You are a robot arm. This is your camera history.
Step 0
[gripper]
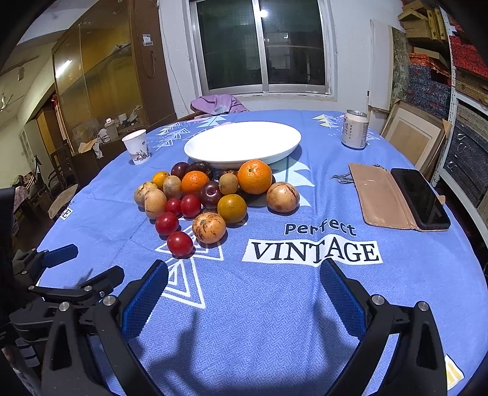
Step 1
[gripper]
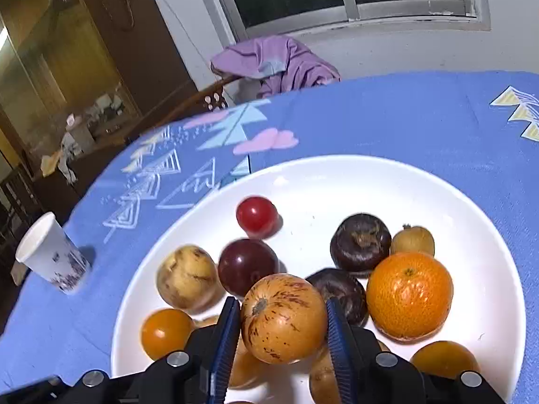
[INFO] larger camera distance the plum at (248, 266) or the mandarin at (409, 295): The plum
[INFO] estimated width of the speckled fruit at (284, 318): 3.2 centimetres
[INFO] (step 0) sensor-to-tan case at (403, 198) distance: 23.5 centimetres
